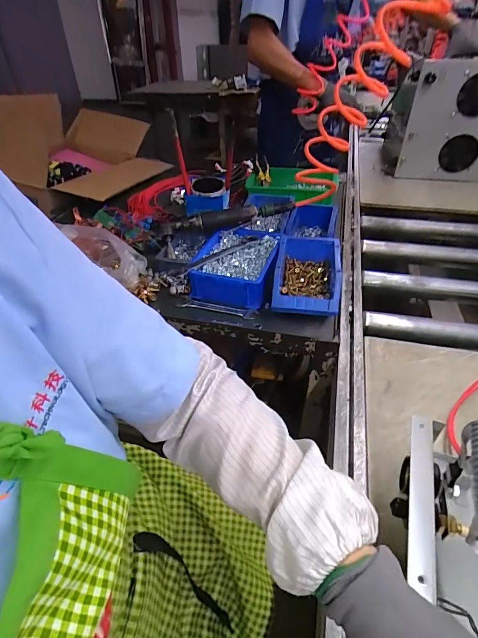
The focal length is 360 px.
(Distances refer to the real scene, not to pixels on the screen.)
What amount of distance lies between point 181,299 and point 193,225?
0.169 meters

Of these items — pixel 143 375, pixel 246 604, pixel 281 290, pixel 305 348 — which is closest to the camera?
pixel 143 375

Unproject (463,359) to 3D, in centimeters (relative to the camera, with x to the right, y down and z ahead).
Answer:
(35.5, 6.3, 57.1)

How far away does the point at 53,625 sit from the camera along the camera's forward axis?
201 millimetres

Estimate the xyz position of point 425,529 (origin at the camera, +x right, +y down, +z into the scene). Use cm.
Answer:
(17.3, 19.5, 33.6)

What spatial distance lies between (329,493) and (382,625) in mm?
76

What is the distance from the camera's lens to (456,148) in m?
1.072

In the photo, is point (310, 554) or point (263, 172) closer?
point (310, 554)

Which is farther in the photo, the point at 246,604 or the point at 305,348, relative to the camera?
the point at 305,348

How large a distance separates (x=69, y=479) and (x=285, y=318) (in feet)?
1.539

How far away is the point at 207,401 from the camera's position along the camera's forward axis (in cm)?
31.4

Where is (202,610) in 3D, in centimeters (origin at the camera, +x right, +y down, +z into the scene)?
(-4.5, 36.6, 45.5)

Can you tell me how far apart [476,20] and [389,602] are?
261.4 centimetres

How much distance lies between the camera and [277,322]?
2.097 feet

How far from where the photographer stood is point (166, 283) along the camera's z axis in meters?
0.726

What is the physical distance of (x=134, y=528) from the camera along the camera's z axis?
1.334ft

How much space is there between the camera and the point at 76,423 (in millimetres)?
242

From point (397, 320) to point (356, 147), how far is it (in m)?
0.952

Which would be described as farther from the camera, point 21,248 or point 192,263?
point 192,263

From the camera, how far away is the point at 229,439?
29.6cm

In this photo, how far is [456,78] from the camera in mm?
968

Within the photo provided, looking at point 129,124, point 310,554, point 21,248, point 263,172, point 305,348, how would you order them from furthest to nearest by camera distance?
point 129,124 > point 263,172 > point 305,348 > point 310,554 > point 21,248

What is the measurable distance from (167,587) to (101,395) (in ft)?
0.962
